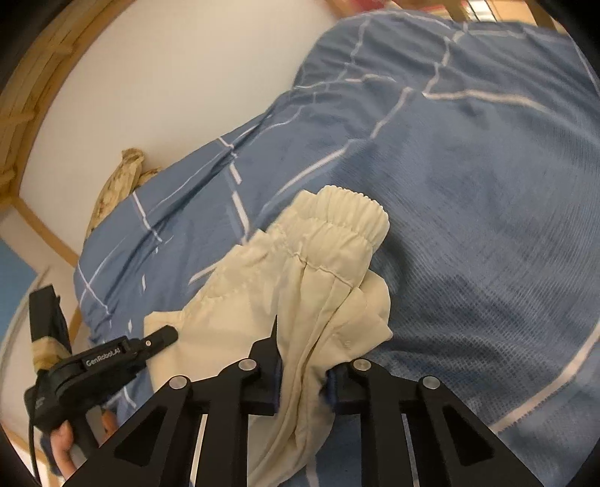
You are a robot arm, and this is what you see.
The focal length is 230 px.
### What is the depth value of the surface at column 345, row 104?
The z-distance from the camera to the surface at column 345, row 104 is 31.7 cm.

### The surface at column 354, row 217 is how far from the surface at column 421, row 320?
The surface at column 421, row 320 and the surface at column 354, row 217 sit about 6.4 cm from each other.

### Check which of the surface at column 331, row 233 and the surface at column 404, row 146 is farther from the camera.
Between the surface at column 331, row 233 and the surface at column 404, row 146, the one lying at greater depth is the surface at column 404, row 146.

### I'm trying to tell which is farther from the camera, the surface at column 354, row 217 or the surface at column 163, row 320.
Looking at the surface at column 354, row 217 and the surface at column 163, row 320, the one further back is the surface at column 163, row 320.

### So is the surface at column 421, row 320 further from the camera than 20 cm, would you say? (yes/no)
No

